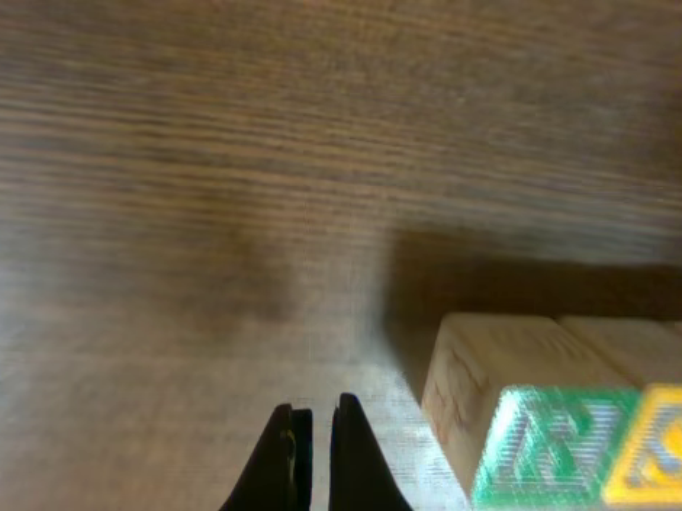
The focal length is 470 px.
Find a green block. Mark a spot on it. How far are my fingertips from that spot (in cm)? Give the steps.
Where the fingertips would meet: at (298, 430), depth ≈ 9.5 cm
Green block: at (559, 427), depth ≈ 9.6 cm
Ahead = object depth − fingertip depth = 9.6 − 9.5 = 0.1 cm
Right of the fingertips ≈ 5.4 cm
Down from the fingertips ≈ 0.0 cm
Distance = √(ahead² + right² + down²) = √(0.1² + 5.4² + 0.0²) = 5.4 cm
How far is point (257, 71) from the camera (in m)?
0.101
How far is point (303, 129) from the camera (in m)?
0.106
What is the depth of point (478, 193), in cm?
11.6
